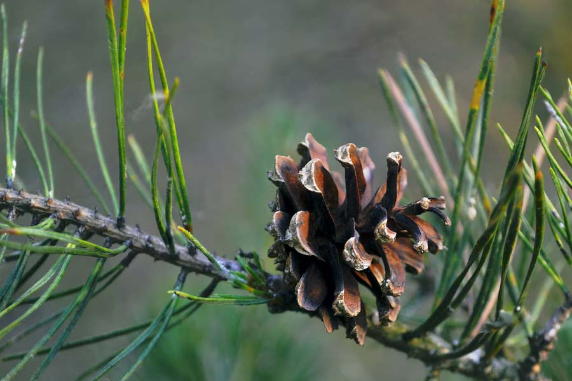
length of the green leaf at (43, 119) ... 3.8 cm.
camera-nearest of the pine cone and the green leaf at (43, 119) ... The pine cone.
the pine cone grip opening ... 4.3 cm.
